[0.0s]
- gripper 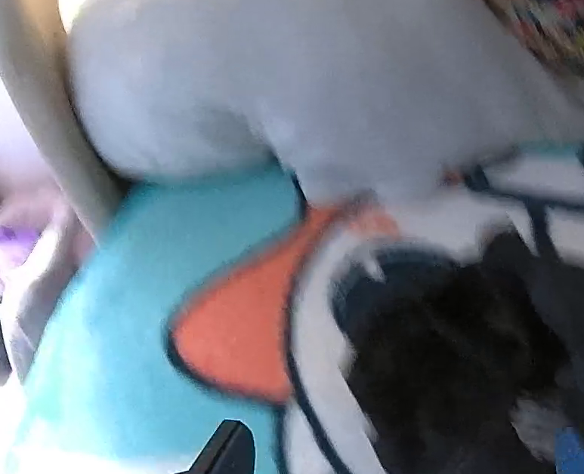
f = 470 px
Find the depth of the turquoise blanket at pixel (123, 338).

It's about 0.306 m away.

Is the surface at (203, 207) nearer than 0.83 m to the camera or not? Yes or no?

yes

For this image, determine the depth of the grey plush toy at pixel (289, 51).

It's about 0.273 m away.

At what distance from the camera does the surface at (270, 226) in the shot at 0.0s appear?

Approximately 0.341 m.

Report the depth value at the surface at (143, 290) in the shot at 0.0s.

I'd estimate 0.331 m.

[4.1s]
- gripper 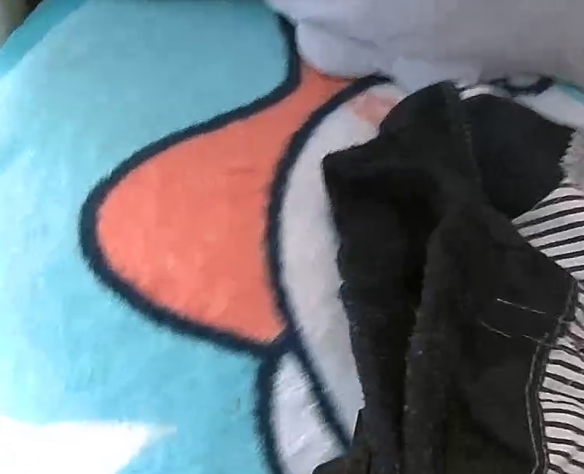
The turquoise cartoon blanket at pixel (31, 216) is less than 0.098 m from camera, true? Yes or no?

no

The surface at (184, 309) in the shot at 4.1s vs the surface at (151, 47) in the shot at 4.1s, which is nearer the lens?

The surface at (184, 309) in the shot at 4.1s is closer.

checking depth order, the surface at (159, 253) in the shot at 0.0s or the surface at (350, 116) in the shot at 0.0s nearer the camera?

The surface at (350, 116) in the shot at 0.0s is nearer the lens.

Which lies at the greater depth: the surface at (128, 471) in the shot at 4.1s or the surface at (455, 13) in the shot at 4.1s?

The surface at (455, 13) in the shot at 4.1s sits farther back.

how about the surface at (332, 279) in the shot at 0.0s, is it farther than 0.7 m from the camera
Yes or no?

no

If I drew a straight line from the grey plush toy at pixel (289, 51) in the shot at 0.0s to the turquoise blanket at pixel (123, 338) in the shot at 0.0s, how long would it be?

They're about 0.217 m apart.

